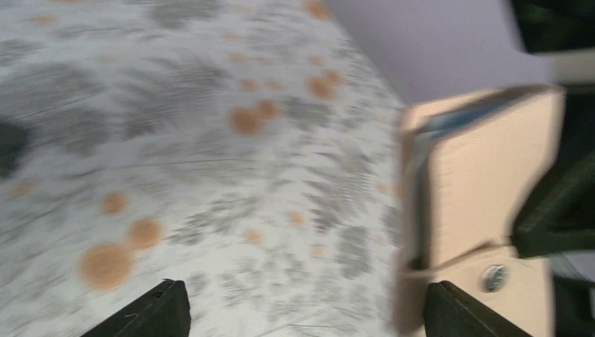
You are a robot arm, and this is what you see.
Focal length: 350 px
Prompt: How far back from the lens is the spot at pixel column 274, row 72 in meters?
Response: 0.489 m

Prompt: What's the depth to the spot at pixel column 420, row 50 in meters?
Response: 0.624 m

Prompt: Taking the spot at pixel column 586, row 157 as the closer one, how much farther is the spot at pixel column 268, row 56 in meters?
Response: 0.370 m

Prompt: Depth reading at the spot at pixel column 266, row 171 in meters?
Response: 0.411 m

Prompt: Depth to the spot at pixel column 430, row 250, please. In meters, please.
Response: 0.093 m

Prompt: Tell me how far into the scene the spot at pixel column 39, row 122 sits, measured from the camera. In meters, please.
Response: 0.315 m

